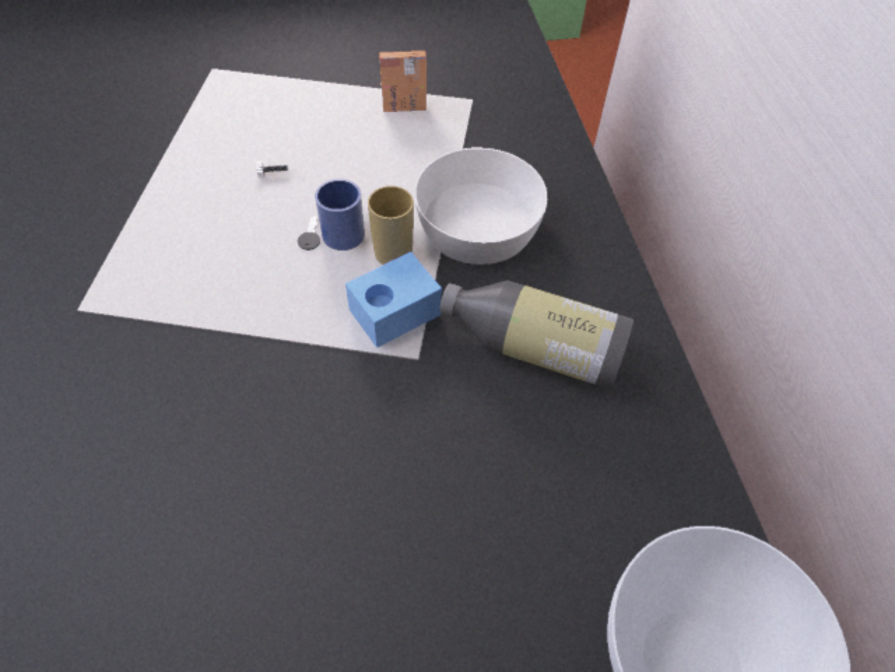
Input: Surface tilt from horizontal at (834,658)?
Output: 84 degrees
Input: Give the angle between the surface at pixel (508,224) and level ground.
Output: 0 degrees
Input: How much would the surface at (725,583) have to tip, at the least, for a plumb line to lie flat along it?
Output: 35 degrees
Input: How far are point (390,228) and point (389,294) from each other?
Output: 3 inches
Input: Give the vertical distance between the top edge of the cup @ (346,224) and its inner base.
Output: 2 inches
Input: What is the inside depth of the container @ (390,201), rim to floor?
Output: 3 inches
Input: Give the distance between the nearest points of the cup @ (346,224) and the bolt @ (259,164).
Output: 4 inches
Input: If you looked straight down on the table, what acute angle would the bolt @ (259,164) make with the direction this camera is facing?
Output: 81 degrees
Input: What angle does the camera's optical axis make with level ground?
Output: 56 degrees
